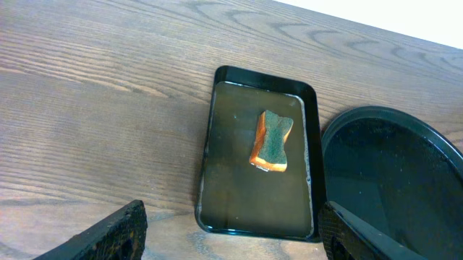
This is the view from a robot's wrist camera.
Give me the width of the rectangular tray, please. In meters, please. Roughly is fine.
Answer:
0.19 metres
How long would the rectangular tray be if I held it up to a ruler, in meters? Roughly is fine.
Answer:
0.27 metres
